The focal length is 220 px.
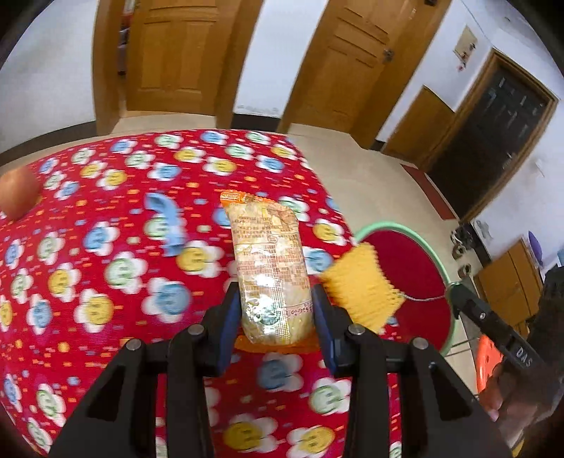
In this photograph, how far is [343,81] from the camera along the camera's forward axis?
56.47 inches

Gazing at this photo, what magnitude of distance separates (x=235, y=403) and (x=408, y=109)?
225.3 cm

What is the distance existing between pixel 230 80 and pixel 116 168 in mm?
1216

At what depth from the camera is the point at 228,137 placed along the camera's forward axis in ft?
1.026

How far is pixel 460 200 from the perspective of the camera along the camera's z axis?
1777 mm

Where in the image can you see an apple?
(16, 191)

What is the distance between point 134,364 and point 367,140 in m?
2.166

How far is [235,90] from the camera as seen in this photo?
44.69 inches

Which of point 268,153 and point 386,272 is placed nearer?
point 268,153

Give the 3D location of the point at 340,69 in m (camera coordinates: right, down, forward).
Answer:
(0.496, -1.325, 1.327)

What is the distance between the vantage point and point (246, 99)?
1.211 meters

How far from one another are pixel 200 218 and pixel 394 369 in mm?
205

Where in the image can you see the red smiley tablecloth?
(88,282)

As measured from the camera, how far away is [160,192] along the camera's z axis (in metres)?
0.212

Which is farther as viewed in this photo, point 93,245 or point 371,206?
point 371,206

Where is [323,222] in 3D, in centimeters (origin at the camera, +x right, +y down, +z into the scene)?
(5.2, -1.2, 25.6)

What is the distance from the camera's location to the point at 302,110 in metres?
1.610

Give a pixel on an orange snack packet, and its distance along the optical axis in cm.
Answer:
[269, 260], 11.4 cm

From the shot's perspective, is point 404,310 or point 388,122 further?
point 388,122

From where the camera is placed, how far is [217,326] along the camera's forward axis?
8.0 centimetres
